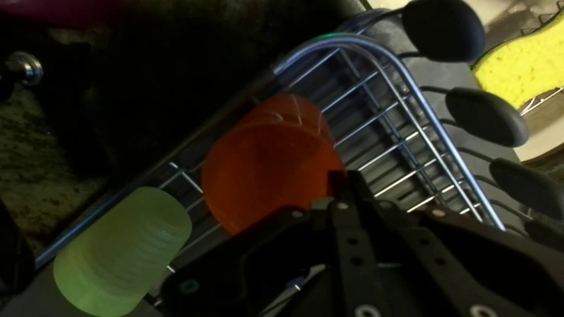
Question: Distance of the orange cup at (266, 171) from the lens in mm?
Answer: 202

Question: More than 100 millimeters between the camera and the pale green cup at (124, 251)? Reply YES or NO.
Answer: YES.

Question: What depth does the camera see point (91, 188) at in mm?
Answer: 342

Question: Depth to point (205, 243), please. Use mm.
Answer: 313

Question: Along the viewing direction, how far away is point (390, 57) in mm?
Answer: 172

